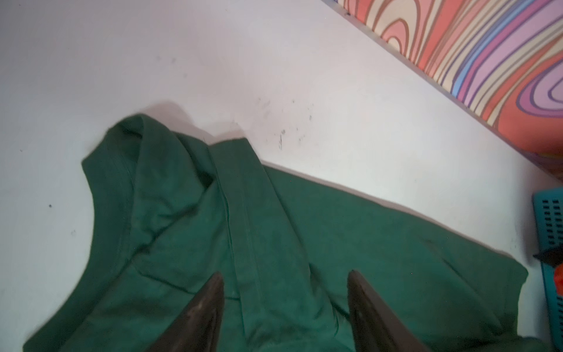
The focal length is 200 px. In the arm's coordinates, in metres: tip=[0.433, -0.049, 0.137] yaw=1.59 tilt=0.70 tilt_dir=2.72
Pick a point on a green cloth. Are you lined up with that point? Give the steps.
Green cloth: at (196, 211)
Where the gripper would land if lowered vertically: (241, 244)
Gap right in the image ≈ -0.044 m
Gap up in the image ≈ 0.031 m
Image right, in the arm's axes = (cos(yaw), sin(yaw)) = (cos(1.59), sin(1.59)) = (-0.019, 1.000)
Image up, in the arm's axes = (-sin(yaw), cos(yaw)) = (-1.000, -0.019)
Move = gap right · image right + gap up · image up = -0.044 · (-0.019, 1.000) + 0.031 · (-1.000, -0.019) = (-0.030, -0.045) m
Goal = tip + move = (0.433, -0.049) + (-0.030, -0.045) = (0.403, -0.094) m
Length of the move = √((-0.030)² + (-0.045)²) = 0.054 m
Lined up (within 0.02 m)? 0.054 ≥ 0.02, so no
